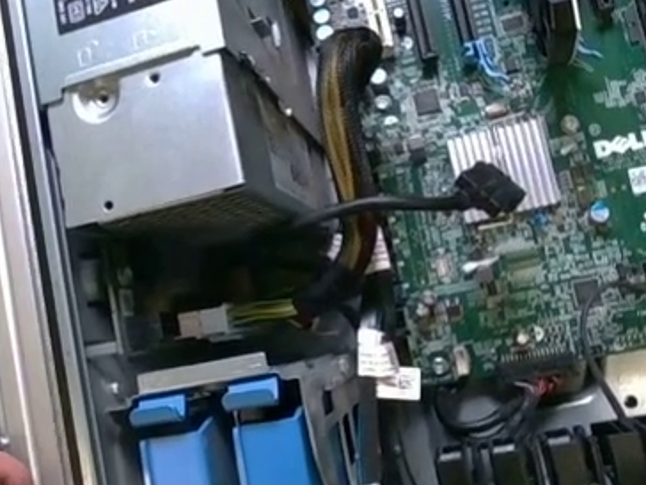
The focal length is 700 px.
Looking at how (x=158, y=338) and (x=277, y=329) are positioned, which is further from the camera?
(x=277, y=329)

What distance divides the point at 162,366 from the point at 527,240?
0.593 feet

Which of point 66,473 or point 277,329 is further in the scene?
point 66,473

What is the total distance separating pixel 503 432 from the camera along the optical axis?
0.316 m

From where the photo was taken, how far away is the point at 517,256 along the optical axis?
33.6cm

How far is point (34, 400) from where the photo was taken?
0.408 meters

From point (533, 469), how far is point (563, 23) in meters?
0.169

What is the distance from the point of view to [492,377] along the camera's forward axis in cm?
33.5

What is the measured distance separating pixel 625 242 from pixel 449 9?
0.140 m

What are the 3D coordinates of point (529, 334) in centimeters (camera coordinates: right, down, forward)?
(9.6, 4.3, 33.1)

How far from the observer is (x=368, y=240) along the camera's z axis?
279mm

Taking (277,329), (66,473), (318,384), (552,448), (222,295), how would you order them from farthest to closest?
(66,473)
(222,295)
(277,329)
(552,448)
(318,384)

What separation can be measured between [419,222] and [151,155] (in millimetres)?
164

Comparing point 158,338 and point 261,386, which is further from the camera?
point 158,338

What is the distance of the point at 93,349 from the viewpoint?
0.737 ft

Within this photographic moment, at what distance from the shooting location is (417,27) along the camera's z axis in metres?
0.344

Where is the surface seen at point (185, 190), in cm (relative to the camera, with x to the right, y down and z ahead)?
(-4.3, -1.6, 21.6)

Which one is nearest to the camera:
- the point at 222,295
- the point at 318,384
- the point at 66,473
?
the point at 318,384

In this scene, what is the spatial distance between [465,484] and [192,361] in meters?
0.115

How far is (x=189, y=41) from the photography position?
218 millimetres

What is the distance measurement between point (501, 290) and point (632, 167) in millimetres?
81

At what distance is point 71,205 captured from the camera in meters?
0.223

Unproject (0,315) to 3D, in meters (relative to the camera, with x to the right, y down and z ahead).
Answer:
(-0.199, 0.045, 0.417)
